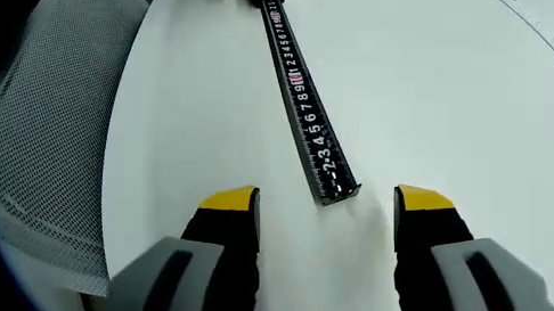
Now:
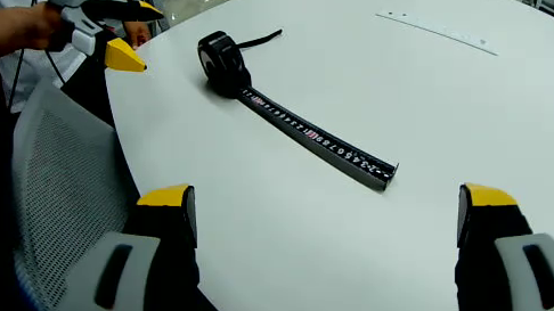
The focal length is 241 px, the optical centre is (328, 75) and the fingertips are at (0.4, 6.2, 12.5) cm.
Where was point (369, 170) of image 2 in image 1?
[323, 166]
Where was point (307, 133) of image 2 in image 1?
[291, 74]
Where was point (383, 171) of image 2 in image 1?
[339, 180]
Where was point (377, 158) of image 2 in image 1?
[344, 157]
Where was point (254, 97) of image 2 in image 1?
[275, 12]
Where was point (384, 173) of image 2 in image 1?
[338, 184]
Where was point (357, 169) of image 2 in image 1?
[308, 156]
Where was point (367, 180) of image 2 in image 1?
[311, 179]
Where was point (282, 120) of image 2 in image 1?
[279, 46]
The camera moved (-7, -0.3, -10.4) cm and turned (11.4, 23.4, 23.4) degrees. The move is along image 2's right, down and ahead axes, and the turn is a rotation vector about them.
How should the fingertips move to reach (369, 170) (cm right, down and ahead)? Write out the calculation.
Match in image 1: (323, 166)
Lens distortion: small
With the camera's turn undone = (323, 166) rotated by (-11.4, -23.4, -23.4) degrees = (271, 249)
Disparity in x = 271 - 369 = -98 px
Pixels from centre = 271 - 328 = -57 px
Depth = (focal length · move right - pixels from centre · move ahead) / disparity = (241 · (-7) - (-57) · (-10.4)) / (-98) = (-1687 - 592.8) / (-98) = -2279.8 / (-98) = 23.3 cm
Right of the camera ≈ 4.2 cm
Down from the camera ≈ 9.8 cm
From the fingertips = (right, down, depth) - fingertips = (4.2, 9.8, 23.3) - (0.4, 6.2, 12.5) = (3.8, 3.6, 10.8) cm
Between the fingers? no
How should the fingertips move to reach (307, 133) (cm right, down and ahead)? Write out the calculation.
Match in image 1: (291, 74)
Lens distortion: small
With the camera's turn undone = (291, 74) rotated by (-11.4, -23.4, -23.4) degrees = (191, 166)
Disparity in x = 191 - 307 = -116 px
Pixels from centre = 191 - 328 = -137 px
Depth = (focal length · move right - pixels from centre · move ahead) / disparity = (241 · (-7) - (-137) · (-10.4)) / (-116) = (-1687 - 1424.8) / (-116) = -3111.8 / (-116) = 26.8 cm
Right of the camera ≈ -2.5 cm
Down from the camera ≈ 6.6 cm
From the fingertips = (right, down, depth) - fingertips = (-2.5, 6.6, 26.8) - (0.4, 6.2, 12.5) = (-2.9, 0.4, 14.3) cm
Between the fingers? no
